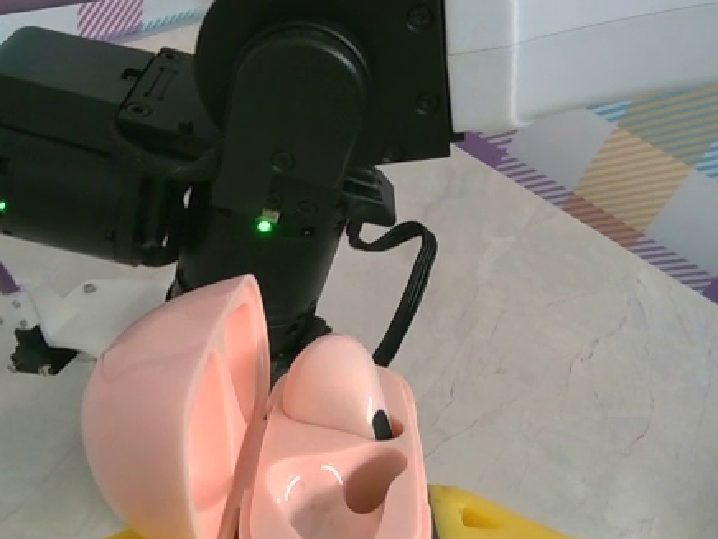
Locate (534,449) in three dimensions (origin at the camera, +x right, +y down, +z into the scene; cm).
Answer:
(11.7, 12.0, 43.5)

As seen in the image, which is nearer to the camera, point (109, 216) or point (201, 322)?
point (201, 322)

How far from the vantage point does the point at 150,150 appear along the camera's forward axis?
0.192m

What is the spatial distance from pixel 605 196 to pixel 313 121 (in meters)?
0.633

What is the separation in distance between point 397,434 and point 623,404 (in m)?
0.461

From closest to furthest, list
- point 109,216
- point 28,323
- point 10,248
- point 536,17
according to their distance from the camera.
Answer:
point 536,17 → point 109,216 → point 28,323 → point 10,248

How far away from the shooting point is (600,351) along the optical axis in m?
0.530

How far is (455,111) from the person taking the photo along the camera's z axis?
17.1cm

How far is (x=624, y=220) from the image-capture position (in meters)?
0.724

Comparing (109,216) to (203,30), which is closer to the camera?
(203,30)

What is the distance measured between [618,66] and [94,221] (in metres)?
0.160

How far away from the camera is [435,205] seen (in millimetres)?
610

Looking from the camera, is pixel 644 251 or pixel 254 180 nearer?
pixel 254 180

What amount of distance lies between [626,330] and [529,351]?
0.115 metres

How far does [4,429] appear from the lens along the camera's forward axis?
33.0cm

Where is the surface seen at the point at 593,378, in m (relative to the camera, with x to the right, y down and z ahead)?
(0.182, 0.084, 0.505)

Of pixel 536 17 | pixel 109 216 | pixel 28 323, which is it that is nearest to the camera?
pixel 536 17

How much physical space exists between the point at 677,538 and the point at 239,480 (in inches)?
17.22

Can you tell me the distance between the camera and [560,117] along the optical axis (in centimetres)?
71.2

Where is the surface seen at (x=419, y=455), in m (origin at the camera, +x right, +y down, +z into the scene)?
(0.007, 0.023, 0.078)

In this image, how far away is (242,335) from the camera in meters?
0.085

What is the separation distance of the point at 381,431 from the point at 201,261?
154 millimetres

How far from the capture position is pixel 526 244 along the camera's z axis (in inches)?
24.02
